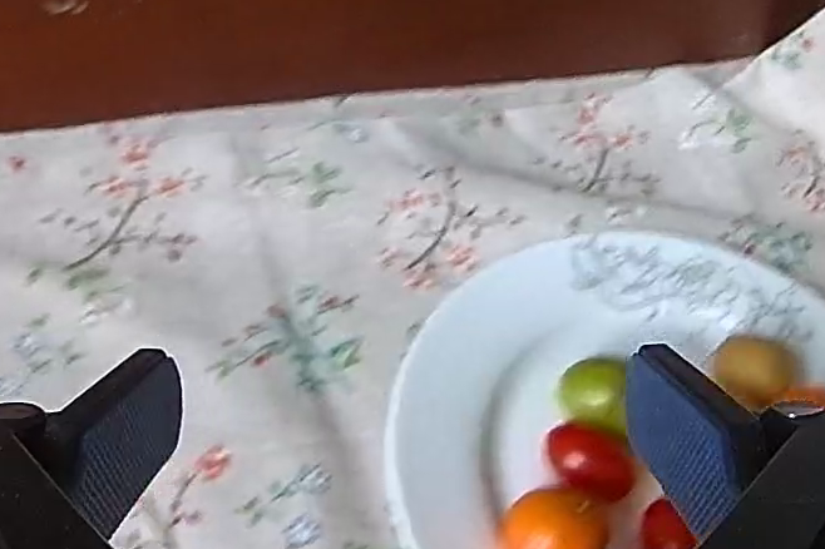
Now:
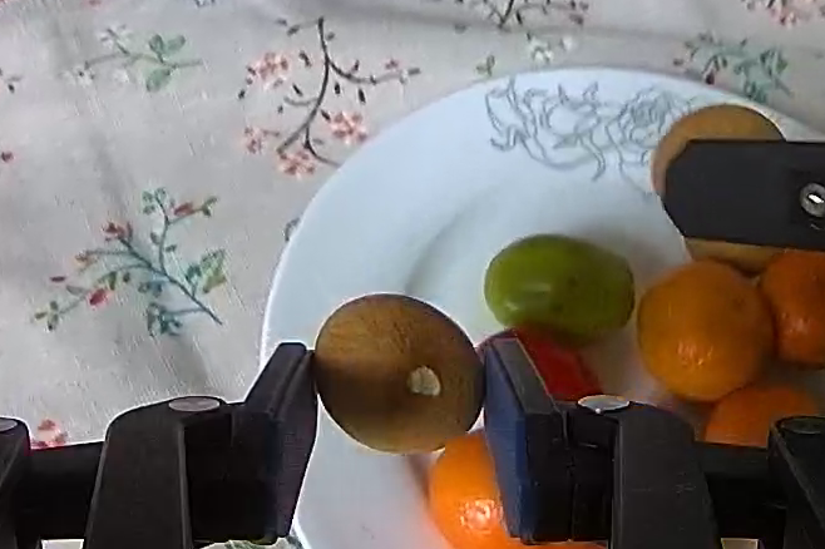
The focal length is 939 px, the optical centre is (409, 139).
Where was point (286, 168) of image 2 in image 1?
[411, 283]
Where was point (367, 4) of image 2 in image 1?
[485, 160]
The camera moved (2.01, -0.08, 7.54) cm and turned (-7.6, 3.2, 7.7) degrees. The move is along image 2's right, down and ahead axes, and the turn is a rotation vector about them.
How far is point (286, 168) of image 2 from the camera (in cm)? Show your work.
In image 1: (411, 283)
Lens distortion: small
Without the rotation = (411, 283) rotated by (7.6, -3.2, -7.7) degrees = (370, 160)
Shift in x = 370 − 286 = 84 px
Pixels from centre = 370 − 409 = -39 px
Depth = (focal length × move right − pixels from centre × move ahead) ÷ shift = (939 × 2.01 − (-39) × 7.54) ÷ 84 = (1887.39 − (-294.06)) ÷ 84 = 2181.45 ÷ 84 = 26.0 cm
